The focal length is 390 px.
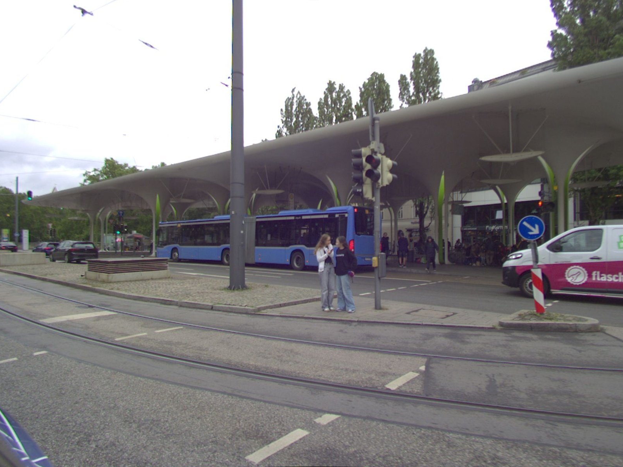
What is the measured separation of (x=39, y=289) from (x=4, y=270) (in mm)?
10143

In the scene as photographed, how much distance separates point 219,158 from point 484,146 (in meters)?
15.2

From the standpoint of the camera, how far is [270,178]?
2962cm

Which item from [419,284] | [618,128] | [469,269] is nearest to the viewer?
[419,284]

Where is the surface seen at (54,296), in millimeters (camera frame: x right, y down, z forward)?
(-7182, 1707, 10949)

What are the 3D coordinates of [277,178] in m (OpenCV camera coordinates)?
(-2.59, -4.13, 30.10)

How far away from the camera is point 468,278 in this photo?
1634cm

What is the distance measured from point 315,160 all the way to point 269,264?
21.2 ft

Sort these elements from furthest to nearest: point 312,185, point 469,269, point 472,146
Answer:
point 312,185 > point 472,146 > point 469,269

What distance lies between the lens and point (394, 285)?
1325 centimetres

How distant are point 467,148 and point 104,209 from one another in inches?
1710

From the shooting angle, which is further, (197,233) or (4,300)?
(197,233)

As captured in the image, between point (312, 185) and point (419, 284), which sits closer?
point (419, 284)

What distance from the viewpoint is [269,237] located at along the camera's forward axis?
20918 millimetres

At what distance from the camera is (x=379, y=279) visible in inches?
311

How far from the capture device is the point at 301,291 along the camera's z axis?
10.4 m

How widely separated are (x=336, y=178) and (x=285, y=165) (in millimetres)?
3369

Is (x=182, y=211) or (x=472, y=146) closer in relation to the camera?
(x=472, y=146)

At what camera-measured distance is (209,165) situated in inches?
957

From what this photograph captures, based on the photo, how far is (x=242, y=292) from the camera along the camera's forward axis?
33.4ft

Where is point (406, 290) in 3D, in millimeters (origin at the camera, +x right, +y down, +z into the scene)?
(2873, 1678, 11671)

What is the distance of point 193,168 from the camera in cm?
2541

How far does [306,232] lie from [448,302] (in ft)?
40.4
